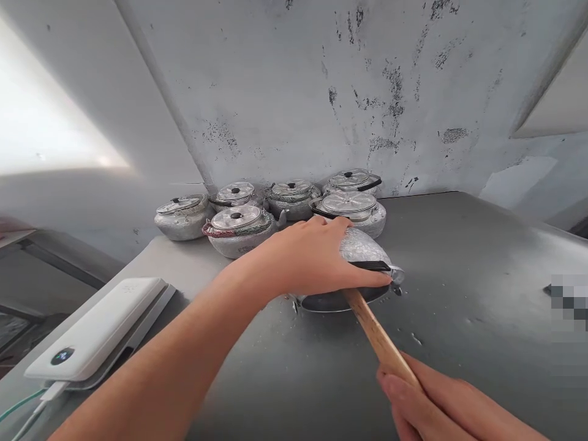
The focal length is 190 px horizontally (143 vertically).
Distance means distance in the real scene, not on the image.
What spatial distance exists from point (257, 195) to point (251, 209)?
11.0 centimetres

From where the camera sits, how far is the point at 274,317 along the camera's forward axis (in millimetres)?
278

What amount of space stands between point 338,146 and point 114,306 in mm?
602

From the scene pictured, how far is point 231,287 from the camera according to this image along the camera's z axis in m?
0.140

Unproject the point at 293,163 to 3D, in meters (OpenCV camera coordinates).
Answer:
(-0.001, -0.213, 0.539)

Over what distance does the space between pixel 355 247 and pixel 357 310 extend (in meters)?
0.084

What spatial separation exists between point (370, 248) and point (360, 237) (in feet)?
0.067

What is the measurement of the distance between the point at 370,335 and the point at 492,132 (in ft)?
2.216

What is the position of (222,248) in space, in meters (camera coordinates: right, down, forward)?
(-0.140, 0.073, 0.378)

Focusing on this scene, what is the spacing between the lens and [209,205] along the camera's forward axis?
50.8 centimetres

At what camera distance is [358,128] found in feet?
1.560

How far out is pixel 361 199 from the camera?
14.75 inches

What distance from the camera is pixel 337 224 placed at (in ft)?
0.711

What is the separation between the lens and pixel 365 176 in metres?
0.475

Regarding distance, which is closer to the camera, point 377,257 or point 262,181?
point 377,257

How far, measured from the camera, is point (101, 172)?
0.541 metres

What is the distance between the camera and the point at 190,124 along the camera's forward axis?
0.462 m

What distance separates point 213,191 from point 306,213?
1.064ft

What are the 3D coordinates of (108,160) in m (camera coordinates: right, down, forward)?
(-0.498, -0.213, 0.518)
